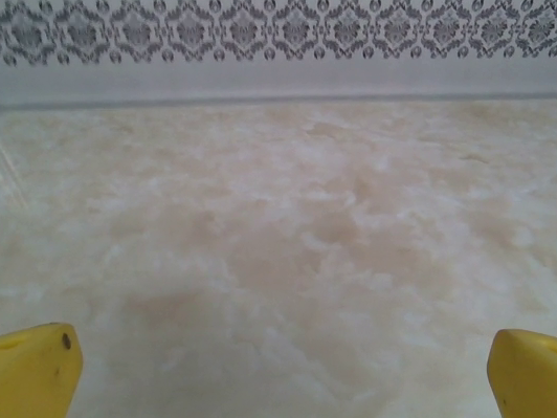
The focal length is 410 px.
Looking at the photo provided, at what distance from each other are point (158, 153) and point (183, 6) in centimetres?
16.7

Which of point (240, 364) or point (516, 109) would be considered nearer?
point (240, 364)

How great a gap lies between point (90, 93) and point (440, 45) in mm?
428

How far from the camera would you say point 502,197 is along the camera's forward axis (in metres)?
0.371

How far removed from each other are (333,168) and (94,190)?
0.223m

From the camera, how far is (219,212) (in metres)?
0.355

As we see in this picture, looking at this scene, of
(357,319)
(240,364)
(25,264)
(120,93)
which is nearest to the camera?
(240,364)

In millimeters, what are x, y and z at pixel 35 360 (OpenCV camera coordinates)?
(-48, 30, 81)

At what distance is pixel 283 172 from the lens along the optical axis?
39.4cm

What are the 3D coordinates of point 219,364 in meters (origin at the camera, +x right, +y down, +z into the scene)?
(-0.037, 0.097, 0.259)

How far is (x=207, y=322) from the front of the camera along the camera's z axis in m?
0.280

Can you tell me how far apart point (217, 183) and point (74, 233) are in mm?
126

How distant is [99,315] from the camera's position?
11.12 inches

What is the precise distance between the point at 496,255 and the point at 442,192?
0.254ft

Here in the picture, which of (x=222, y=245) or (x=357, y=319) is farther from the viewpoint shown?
(x=222, y=245)

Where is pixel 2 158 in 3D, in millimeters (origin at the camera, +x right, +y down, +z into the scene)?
(-274, -50, 405)

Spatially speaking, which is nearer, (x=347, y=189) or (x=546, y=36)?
(x=347, y=189)

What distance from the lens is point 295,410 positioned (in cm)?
24.0

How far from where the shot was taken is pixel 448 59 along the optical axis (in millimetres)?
500

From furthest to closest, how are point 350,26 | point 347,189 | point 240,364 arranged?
point 350,26 → point 347,189 → point 240,364

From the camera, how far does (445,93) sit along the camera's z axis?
1.693 ft

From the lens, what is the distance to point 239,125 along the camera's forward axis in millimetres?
450

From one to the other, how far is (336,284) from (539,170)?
0.835 feet
